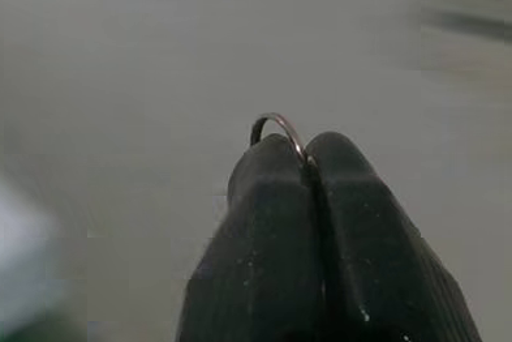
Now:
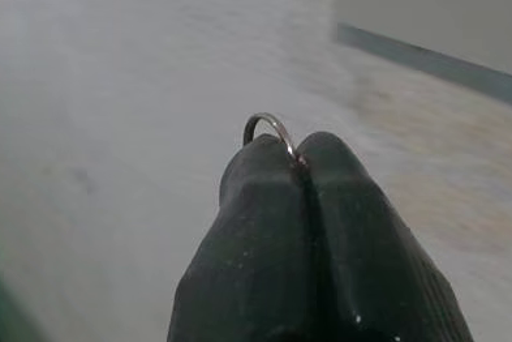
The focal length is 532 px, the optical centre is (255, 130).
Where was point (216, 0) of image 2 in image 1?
[319, 0]
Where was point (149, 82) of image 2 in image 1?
[238, 74]
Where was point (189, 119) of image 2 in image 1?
[279, 102]
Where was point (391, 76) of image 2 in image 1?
[480, 51]
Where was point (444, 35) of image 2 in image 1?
out of view
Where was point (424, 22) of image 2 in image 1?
out of view
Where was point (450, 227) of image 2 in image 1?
out of view
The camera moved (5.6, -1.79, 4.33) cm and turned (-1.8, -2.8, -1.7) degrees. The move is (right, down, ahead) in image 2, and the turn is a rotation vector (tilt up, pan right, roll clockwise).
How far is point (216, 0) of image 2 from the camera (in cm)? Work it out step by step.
In image 1: (319, 0)
Lens distortion: small
With the camera's turn undone = (319, 0) rotated by (1.8, 2.8, 1.7) degrees = (350, -16)
Shift in x = 350 - 216 = 134 px
Pixels from centre = 350 - 255 = 95 px
Depth = (focal length * move right - pixels from centre * move ahead) / shift = (532 * 5.6 - 95 * 4.33) / 134 = (2979.2 - 411.35) / 134 = 2567.85 / 134 = 19.2 cm
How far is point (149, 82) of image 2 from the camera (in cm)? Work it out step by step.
In image 1: (238, 74)
Lens distortion: small
With the camera's turn undone = (238, 74) rotated by (1.8, 2.8, 1.7) degrees = (266, 57)
Shift in x = 266 - 149 = 117 px
Pixels from centre = 266 - 255 = 11 px
Depth = (focal length * move right - pixels from centre * move ahead) / shift = (532 * 5.6 - 11 * 4.33) / 117 = (2979.2 - 47.63) / 117 = 2931.57 / 117 = 25.1 cm
